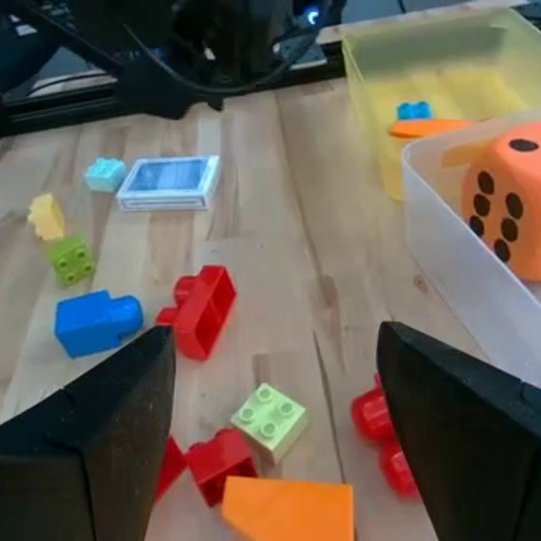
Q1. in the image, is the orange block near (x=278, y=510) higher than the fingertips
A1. No.

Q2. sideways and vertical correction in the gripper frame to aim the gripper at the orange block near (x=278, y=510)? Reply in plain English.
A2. The alignment correction needed for the orange block near (x=278, y=510) in the gripper's own frame is 7 millimeters right and 133 millimeters down.

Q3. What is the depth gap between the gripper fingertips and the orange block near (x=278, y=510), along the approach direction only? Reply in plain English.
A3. The remaining forward travel before the fingers are even with the orange block near (x=278, y=510) is 80 millimeters.

